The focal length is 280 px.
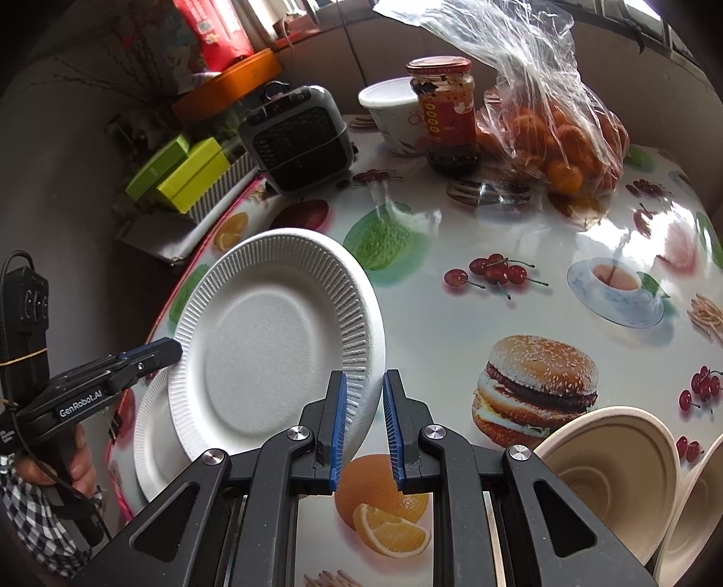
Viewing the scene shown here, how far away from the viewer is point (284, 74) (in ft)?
1.55

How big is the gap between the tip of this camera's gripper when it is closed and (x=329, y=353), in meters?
0.03

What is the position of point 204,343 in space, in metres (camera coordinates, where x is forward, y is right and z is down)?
(0.186, -0.118, 0.028)

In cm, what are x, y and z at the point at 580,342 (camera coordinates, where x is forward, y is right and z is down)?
(15.8, 16.3, 2.6)

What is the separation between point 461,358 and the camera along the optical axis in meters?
0.19

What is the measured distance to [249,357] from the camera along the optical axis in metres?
0.17

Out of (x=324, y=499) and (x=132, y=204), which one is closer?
(x=324, y=499)

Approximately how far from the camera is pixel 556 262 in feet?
0.64

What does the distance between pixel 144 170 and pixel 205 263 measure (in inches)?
11.03

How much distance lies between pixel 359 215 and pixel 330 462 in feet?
0.87

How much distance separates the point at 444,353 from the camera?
192mm

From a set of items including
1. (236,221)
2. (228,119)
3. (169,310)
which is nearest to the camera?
(169,310)

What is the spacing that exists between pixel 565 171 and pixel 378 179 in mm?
220

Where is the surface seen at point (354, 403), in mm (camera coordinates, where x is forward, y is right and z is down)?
(123, -3, 44)

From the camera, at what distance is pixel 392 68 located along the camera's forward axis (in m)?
0.40

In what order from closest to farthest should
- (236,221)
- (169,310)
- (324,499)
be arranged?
1. (324,499)
2. (169,310)
3. (236,221)

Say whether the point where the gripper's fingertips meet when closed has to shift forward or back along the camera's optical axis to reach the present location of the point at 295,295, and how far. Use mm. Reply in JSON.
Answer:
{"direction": "forward", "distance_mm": 39}

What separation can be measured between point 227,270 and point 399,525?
216mm

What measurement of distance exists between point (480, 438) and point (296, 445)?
0.442ft

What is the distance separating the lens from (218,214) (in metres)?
0.46

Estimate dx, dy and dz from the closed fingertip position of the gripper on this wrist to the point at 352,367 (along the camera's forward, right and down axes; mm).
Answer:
(3, -5, -7)

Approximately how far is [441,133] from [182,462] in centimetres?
43.0

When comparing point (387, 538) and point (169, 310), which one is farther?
point (169, 310)

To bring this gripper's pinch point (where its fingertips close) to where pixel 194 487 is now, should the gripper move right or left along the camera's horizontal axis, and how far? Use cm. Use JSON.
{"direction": "left", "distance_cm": 4.5}

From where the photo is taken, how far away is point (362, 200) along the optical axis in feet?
1.00

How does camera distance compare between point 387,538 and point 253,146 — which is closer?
point 387,538

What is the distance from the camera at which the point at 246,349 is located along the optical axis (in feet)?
0.56
